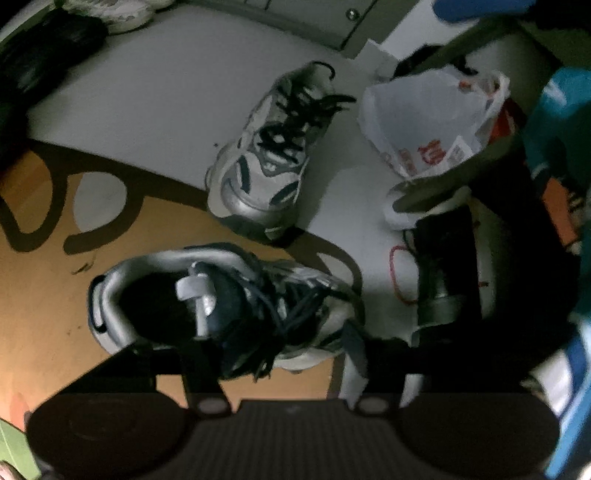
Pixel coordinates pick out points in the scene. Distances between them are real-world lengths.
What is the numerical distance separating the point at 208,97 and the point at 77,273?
0.989 feet

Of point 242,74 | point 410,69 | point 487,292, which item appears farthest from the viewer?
point 410,69

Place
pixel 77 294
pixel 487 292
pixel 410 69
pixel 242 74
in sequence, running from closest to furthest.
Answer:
1. pixel 77 294
2. pixel 487 292
3. pixel 242 74
4. pixel 410 69

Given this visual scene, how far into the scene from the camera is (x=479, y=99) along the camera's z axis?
0.286 metres

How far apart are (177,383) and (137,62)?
48.6 centimetres

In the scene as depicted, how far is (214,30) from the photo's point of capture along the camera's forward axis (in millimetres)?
398

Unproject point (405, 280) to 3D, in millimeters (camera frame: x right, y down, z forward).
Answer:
(164, 30, 392)

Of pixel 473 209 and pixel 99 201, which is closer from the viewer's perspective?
pixel 99 201

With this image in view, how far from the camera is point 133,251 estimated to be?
0.252m

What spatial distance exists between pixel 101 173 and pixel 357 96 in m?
0.487

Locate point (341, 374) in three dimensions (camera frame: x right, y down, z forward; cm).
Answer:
(5.3, 13.6, 30.4)

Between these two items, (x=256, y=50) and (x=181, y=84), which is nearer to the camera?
(x=181, y=84)

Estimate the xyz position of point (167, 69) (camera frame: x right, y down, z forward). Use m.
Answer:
(-0.210, -0.309, 0.330)

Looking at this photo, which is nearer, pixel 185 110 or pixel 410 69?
pixel 185 110

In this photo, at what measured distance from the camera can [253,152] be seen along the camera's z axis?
0.259m

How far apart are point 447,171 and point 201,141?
34.1cm

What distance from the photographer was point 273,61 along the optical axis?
0.425m

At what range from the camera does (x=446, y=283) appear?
1.151 feet

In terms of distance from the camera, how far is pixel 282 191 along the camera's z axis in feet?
0.854

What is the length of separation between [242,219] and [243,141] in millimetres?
89

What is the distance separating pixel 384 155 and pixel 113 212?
0.426 metres

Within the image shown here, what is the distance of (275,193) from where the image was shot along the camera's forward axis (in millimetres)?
256

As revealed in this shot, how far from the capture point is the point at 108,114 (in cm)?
27.5
